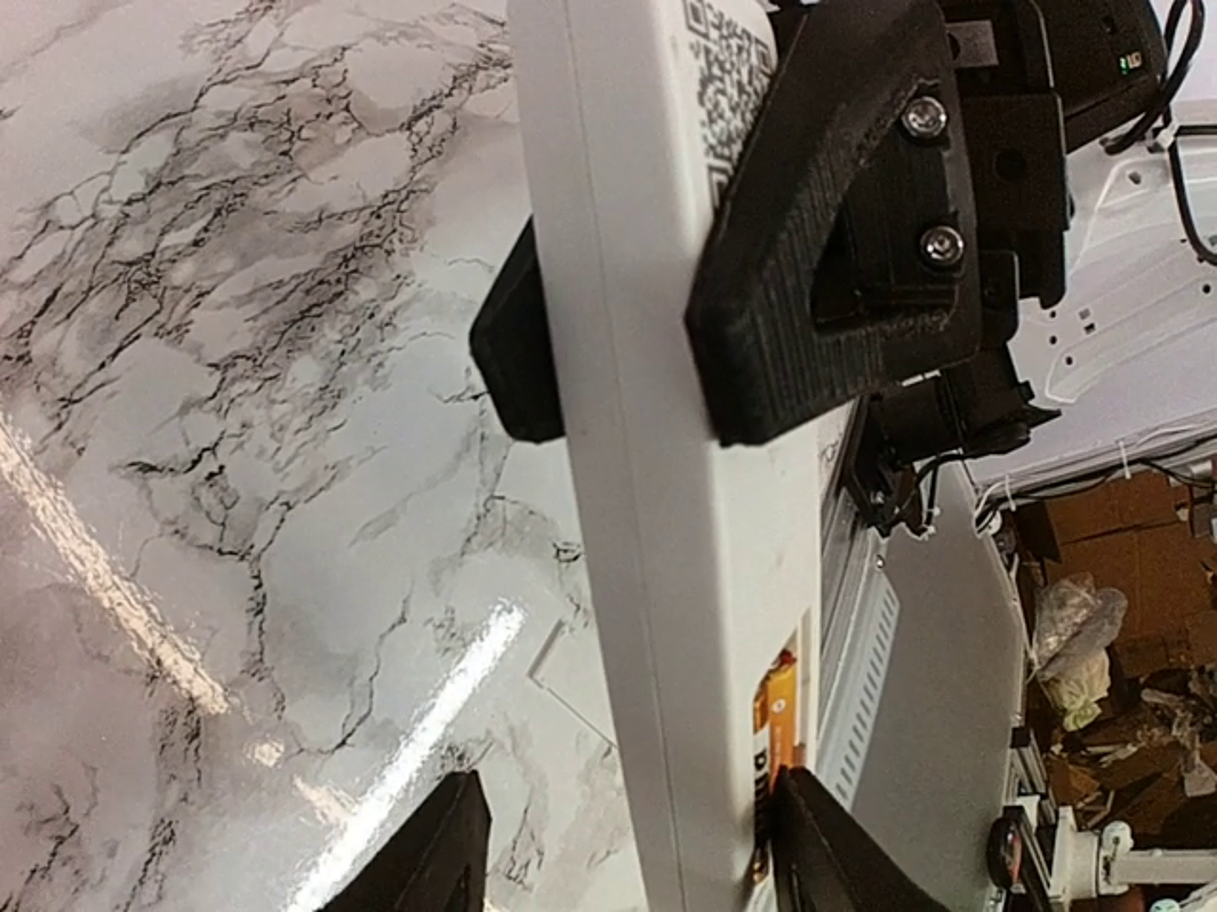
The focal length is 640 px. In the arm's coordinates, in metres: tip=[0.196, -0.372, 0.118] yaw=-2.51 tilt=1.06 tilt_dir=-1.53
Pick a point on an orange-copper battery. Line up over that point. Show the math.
Orange-copper battery: pixel (784, 675)
Where the gripper would land: (627, 803)
Error right in the image ~ 0.008 m
Error up in the image ~ 0.019 m
Image right, in the arm's axes = (cos(yaw), sin(yaw)) = (cos(-2.51), sin(-2.51)) = (-0.807, -0.590)
Image up, in the arm's axes = (-sin(yaw), cos(yaw)) = (0.590, -0.807)
Move = error right * image right + error up * image up = 0.008 * (-0.807, -0.590) + 0.019 * (0.590, -0.807) = (0.005, -0.020) m
New position = tip + move = (0.196, -0.372) + (0.005, -0.020) = (0.201, -0.392) m
Length of the move = sqrt(0.005**2 + (-0.020)**2) = 0.021 m
Lined up before the move (within 0.02 m)? 0.021 >= 0.02, so no
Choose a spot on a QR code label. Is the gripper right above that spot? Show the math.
QR code label: pixel (733, 57)
Where the gripper would land: (627, 803)
Error right in the image ~ -0.038 m (measured parallel to the ground, though from here the point appears right of the landing spot)
Error up in the image ~ 0.079 m
Image right, in the arm's axes = (cos(yaw), sin(yaw)) = (cos(-2.51), sin(-2.51)) = (-0.807, -0.590)
Image up, in the arm's axes = (-sin(yaw), cos(yaw)) = (0.590, -0.807)
Move = error right * image right + error up * image up = -0.038 * (-0.807, -0.590) + 0.079 * (0.590, -0.807) = (0.077, -0.041) m
New position = tip + move = (0.196, -0.372) + (0.077, -0.041) = (0.273, -0.413) m
Length of the move = sqrt(0.077**2 + (-0.041)**2) = 0.087 m
Lined up (within 0.02 m)? 0.087 >= 0.02, so no
